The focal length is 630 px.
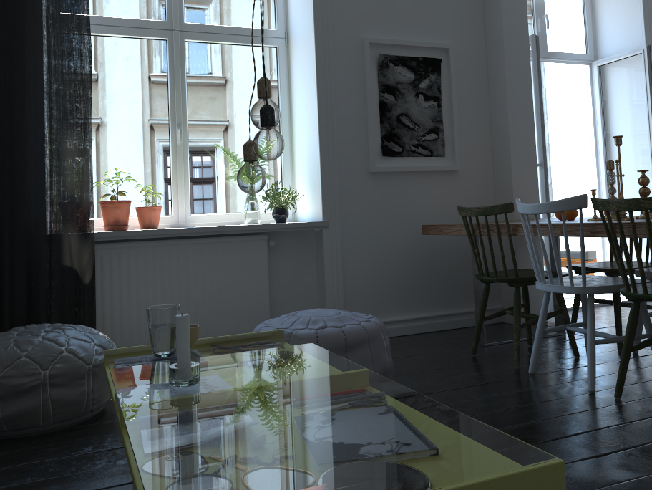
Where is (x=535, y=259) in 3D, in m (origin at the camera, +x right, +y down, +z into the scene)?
(0.99, 0.07, 2.98)

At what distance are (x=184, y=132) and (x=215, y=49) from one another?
61cm

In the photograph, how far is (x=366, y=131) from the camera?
4.08 m

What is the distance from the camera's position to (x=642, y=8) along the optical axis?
4973 millimetres

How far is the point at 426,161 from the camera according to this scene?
4.25 meters

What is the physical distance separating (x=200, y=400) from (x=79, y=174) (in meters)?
5.75

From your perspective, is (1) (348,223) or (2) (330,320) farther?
(1) (348,223)

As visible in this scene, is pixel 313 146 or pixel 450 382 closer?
pixel 450 382

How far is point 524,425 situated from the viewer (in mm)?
2370

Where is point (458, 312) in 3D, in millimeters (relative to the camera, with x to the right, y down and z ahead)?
(900, 455, 4337)

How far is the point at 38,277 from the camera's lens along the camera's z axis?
3.23 m

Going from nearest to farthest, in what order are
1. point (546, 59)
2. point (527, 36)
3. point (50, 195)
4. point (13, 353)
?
point (13, 353), point (50, 195), point (527, 36), point (546, 59)

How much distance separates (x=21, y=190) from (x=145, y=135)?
99cm

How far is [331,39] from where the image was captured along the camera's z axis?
3944mm

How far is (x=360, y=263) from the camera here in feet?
13.4

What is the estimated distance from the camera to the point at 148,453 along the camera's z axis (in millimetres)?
9117

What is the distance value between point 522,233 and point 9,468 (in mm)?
2365

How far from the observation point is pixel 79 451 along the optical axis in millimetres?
2342

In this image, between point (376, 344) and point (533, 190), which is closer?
point (376, 344)

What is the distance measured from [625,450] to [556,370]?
103 cm

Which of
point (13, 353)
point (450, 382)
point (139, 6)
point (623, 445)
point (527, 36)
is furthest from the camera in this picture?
point (527, 36)

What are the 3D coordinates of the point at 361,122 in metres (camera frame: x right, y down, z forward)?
(0.23, -0.80, 4.06)

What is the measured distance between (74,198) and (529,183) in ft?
9.57
